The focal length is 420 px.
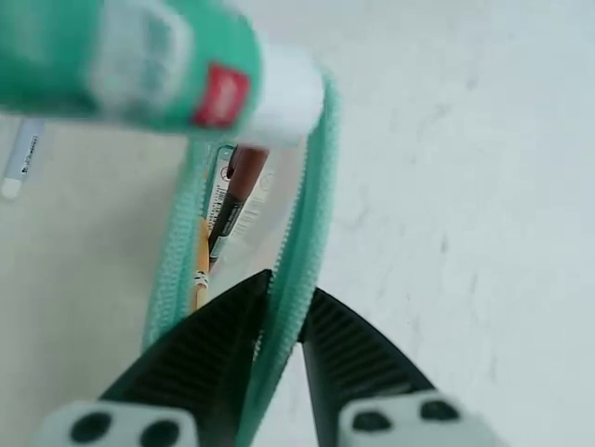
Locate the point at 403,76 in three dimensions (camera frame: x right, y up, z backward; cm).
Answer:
(8.3, 10.5, -31.7)

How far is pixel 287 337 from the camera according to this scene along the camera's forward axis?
11.8 cm

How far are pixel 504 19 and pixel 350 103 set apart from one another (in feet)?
0.443

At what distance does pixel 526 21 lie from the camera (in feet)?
1.054

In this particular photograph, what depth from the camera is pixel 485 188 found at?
31.1cm

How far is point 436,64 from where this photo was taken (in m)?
0.318

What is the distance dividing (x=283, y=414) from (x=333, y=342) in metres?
0.223

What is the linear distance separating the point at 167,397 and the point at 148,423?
0.011m

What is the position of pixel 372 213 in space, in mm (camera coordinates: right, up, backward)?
(59, 2, -309)

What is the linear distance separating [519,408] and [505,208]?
0.143 m

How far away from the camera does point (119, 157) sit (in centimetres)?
30.5

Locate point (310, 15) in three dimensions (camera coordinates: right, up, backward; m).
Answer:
(0.014, 0.152, -0.319)

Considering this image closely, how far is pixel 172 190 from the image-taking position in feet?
0.993

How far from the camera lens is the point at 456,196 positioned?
0.311 metres

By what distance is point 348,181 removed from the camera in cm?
31.0

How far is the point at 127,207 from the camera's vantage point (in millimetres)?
302

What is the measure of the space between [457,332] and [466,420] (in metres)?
0.252

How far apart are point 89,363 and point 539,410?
1.038 feet
